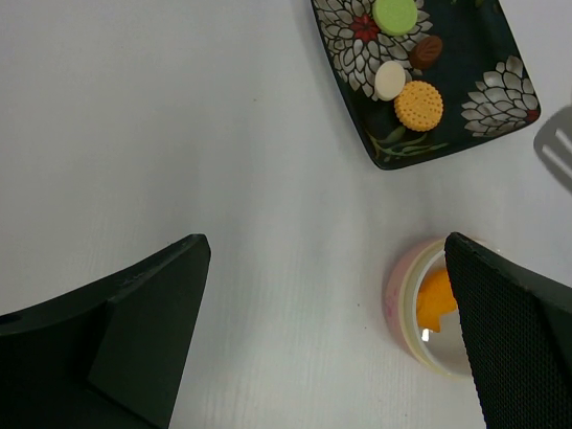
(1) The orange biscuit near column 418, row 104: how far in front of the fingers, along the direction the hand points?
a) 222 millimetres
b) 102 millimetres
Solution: a
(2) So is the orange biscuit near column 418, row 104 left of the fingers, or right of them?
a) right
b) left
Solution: a
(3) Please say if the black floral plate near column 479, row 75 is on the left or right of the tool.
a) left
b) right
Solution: b
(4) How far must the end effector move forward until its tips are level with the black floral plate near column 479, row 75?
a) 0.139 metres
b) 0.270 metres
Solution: b
